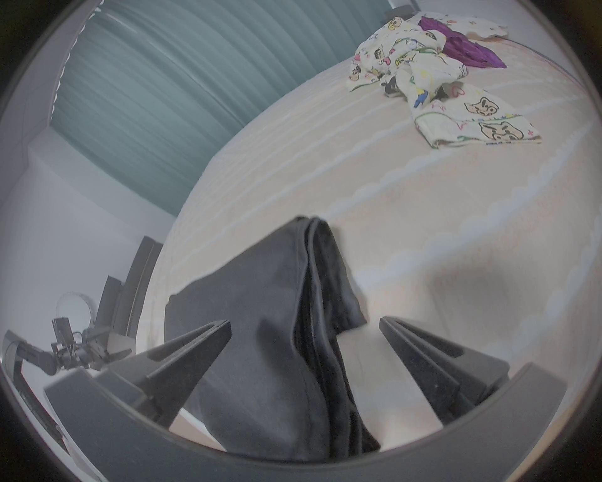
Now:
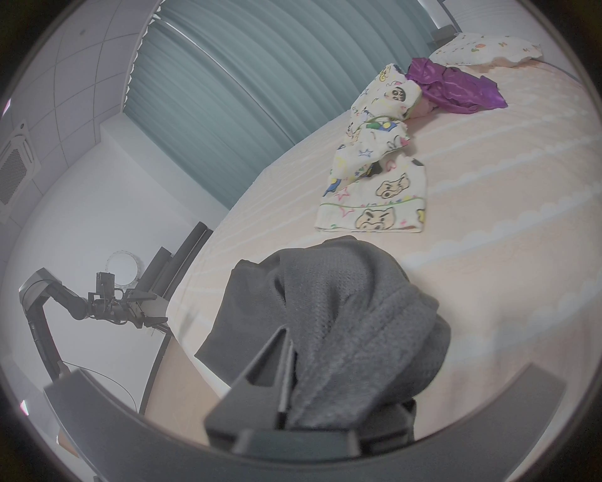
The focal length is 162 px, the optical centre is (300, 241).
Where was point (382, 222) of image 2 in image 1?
[509, 133]
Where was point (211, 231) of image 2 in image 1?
[160, 243]
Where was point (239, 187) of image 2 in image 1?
[184, 187]
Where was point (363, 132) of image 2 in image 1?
[420, 56]
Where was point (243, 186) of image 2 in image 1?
[189, 185]
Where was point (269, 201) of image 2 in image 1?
[255, 165]
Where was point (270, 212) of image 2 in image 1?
[271, 170]
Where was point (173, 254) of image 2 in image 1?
[124, 282]
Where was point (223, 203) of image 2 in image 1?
[168, 210]
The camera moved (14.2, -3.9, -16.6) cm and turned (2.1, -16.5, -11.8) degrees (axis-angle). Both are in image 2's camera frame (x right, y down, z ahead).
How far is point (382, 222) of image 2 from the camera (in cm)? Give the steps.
In image 1: (509, 133)
Lens distortion: too large to triangulate
Estimated depth ≈ 16.8 cm
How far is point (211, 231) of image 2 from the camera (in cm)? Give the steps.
In image 1: (160, 243)
Lens distortion: too large to triangulate
Estimated depth ≈ 229.6 cm
